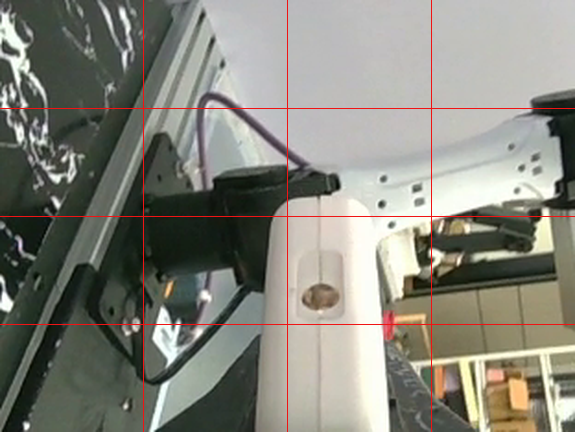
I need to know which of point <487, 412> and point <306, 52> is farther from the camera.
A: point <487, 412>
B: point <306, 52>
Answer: A
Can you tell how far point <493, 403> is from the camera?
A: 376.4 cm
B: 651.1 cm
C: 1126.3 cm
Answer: A
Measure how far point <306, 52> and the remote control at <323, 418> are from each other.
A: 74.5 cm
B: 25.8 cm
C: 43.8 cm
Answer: A
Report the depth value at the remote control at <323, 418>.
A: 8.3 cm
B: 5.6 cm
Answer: A
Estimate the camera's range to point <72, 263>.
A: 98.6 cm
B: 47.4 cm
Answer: B
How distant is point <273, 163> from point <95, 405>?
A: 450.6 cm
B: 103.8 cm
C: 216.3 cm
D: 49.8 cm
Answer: D
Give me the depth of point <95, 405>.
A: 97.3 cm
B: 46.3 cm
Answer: B
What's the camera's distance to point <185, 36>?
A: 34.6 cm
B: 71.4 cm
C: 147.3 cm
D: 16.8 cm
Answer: B
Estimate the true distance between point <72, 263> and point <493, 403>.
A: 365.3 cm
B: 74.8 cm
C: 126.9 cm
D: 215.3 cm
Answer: A
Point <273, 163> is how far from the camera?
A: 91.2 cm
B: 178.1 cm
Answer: A
